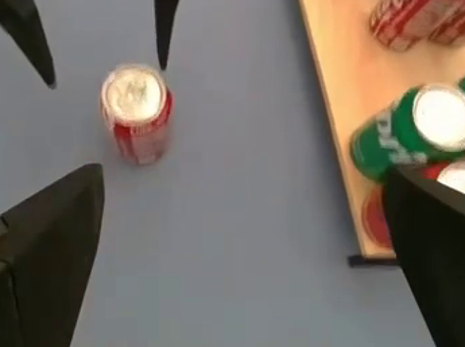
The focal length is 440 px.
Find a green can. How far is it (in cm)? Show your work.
Position in the image: (422, 131)
Endpoints: (402, 95), (423, 163)
Size in pixels = sqrt((423 - 402)^2 + (163 - 95)^2) = 71 px
Physical size ≈ 5.8 cm
Distance from the camera = focal length * physical size / size in pixels = 440 * 5.8 / 71 = 35.9 cm
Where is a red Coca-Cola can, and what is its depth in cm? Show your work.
Position in the image: (135, 90)
Endpoints: (103, 114), (170, 114)
Size in pixels = 170 - 103 = 67 px
Physical size ≈ 5.7 cm
Distance from the camera = focal length * physical size / size in pixels = 440 * 5.7 / 67 = 37.4 cm
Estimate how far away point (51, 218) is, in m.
0.073
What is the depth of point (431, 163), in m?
0.354
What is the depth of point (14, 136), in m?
0.471
